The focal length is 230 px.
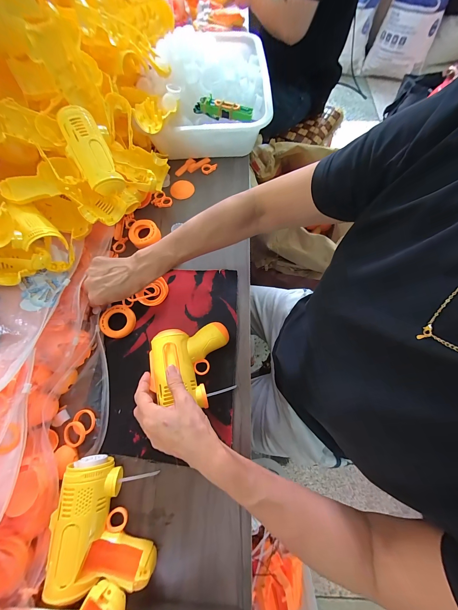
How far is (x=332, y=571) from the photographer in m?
0.224

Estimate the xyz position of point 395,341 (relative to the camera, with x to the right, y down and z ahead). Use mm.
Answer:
(135, 30, 183)

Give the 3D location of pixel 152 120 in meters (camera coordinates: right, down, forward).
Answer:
(-0.155, -0.377, 0.461)

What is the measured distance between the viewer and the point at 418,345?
168 mm

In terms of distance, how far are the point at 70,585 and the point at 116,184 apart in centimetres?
52.7

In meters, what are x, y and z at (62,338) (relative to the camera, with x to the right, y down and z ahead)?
(-0.273, 0.054, 0.370)

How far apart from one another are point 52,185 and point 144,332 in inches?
11.02

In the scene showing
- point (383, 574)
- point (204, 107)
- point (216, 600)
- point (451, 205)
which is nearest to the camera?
point (451, 205)

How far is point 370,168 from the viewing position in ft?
0.711

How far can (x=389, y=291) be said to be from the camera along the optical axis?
19.0cm

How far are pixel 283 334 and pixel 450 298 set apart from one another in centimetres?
30.0

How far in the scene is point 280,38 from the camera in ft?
2.234

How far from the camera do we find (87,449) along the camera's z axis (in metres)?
0.335

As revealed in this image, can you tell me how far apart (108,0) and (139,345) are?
74.4 centimetres

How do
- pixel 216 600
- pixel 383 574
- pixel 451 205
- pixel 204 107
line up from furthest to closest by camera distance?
pixel 204 107, pixel 216 600, pixel 383 574, pixel 451 205

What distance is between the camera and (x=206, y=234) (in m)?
0.344

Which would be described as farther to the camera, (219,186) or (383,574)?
(219,186)

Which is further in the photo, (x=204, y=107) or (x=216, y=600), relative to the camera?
(x=204, y=107)

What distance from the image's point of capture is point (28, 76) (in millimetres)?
387

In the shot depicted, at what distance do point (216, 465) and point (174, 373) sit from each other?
0.121m

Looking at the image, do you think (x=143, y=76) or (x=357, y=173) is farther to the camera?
(x=143, y=76)

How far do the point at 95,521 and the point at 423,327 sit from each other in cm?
40.6

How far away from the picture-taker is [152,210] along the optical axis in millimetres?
496
